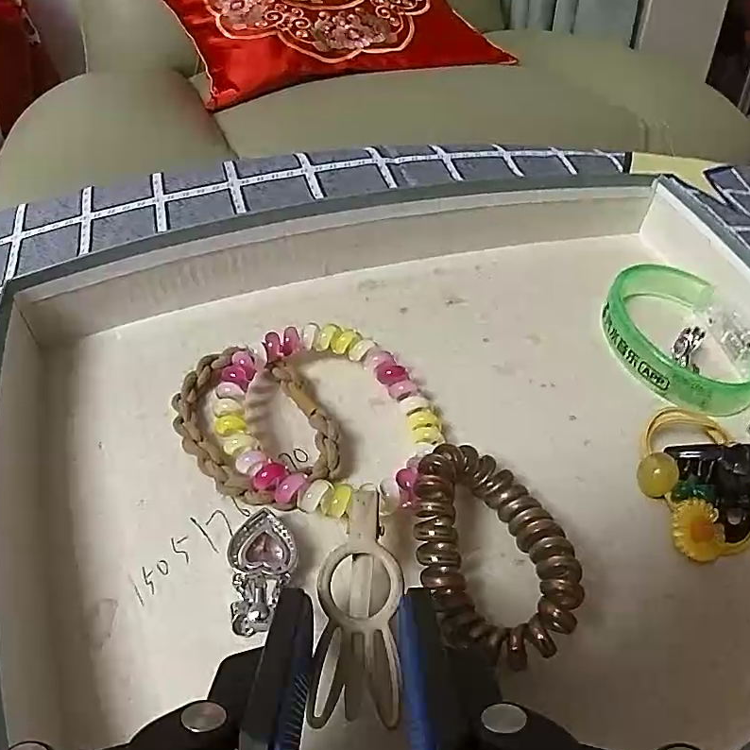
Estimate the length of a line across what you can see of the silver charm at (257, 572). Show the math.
Real span ≈ 1.5 cm
Opposite edges: (235, 574), (292, 570)
Span in the image = √((292 − 235)² + (574 − 570)²) = 57 px
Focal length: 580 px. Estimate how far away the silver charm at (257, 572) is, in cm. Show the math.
Distance = focal length × real span / span in the image = 580 × 1.5 / 57 = 15.3 cm
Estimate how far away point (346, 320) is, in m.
0.207
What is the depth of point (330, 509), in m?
0.151
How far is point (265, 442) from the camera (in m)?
0.173
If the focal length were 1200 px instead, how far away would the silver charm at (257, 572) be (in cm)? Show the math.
Distance = focal length × real span / span in the image = 1200 × 1.5 / 57 = 31.6 cm
